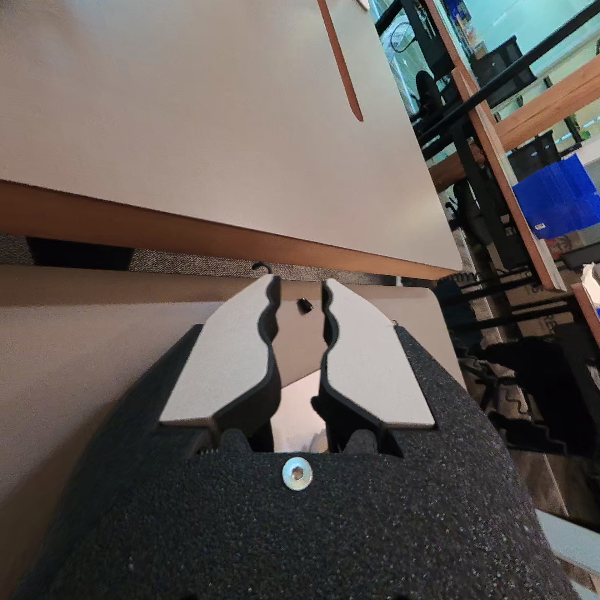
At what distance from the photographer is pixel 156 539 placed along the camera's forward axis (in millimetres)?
41

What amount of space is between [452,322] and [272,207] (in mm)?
1790

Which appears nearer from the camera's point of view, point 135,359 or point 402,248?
point 135,359

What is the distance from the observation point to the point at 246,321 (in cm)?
9.4

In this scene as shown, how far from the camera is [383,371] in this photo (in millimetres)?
76

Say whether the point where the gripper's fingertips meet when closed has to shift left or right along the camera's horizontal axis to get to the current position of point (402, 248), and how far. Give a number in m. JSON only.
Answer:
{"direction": "right", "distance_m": 0.092}

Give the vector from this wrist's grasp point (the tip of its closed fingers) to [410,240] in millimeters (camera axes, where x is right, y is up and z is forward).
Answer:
(106, 48, 99)

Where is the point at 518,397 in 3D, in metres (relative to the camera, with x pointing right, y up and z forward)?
(1.851, -0.827, 2.131)

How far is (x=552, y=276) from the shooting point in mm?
1117

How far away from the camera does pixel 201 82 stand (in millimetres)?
129

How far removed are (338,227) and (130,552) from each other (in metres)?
0.17

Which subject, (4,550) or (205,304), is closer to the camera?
(4,550)

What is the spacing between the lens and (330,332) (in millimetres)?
99

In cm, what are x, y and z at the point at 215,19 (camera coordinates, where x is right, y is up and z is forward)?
(-5.2, 17.1, 15.4)

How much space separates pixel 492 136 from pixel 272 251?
186.4cm

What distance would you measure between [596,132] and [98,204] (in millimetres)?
4215

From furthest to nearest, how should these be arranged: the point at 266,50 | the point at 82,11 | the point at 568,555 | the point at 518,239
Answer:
the point at 518,239
the point at 266,50
the point at 82,11
the point at 568,555

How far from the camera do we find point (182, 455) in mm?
55

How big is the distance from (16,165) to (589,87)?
2.66m

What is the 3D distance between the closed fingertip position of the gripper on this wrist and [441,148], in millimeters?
2081

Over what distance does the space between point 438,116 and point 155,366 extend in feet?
7.17

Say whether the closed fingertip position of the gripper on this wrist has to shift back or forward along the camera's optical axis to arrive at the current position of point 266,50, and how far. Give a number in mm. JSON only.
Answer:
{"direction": "forward", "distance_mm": 37}

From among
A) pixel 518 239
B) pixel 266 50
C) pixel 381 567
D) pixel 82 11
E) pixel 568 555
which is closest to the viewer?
pixel 381 567

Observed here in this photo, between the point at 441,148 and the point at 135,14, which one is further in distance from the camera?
the point at 441,148

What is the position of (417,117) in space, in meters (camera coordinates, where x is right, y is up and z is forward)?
(1.044, 1.624, 2.234)

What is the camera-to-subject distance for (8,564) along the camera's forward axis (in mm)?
80

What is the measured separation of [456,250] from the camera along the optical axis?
325 millimetres
